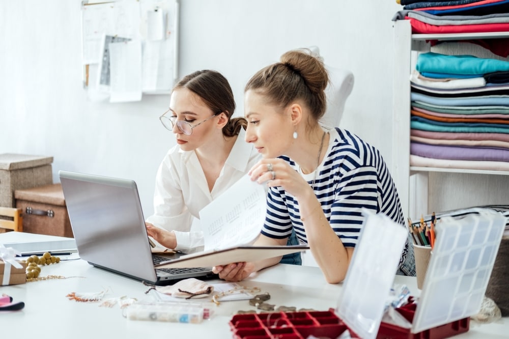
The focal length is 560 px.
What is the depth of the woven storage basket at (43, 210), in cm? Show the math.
Edges: (54, 183), (67, 237)
Real span across the line of sight ≈ 29.2 cm
Apparent span = √((67 - 54)² + (237 - 183)²) = 56 px
Depth = focal length · real span / apparent span = 560 · 29.2 / 56 = 292.0 cm
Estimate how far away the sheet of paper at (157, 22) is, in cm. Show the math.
Edges: (156, 8), (156, 41)
Real span across the line of sight ≈ 17.3 cm
Apparent span = 41 - 8 = 33 px
Depth = focal length · real span / apparent span = 560 · 17.3 / 33 = 293.6 cm
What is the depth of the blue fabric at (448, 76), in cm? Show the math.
Edges: (420, 74), (481, 77)
Real span across the line of sight ≈ 20.8 cm
Apparent span = √((481 - 420)² + (77 - 74)²) = 61 px
Depth = focal length · real span / apparent span = 560 · 20.8 / 61 = 191.0 cm
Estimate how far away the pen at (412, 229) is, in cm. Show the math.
Edges: (409, 218), (415, 244)
Real span across the line of sight ≈ 5.9 cm
Apparent span = √((415 - 409)² + (244 - 218)²) = 27 px
Depth = focal length · real span / apparent span = 560 · 5.9 / 27 = 122.4 cm
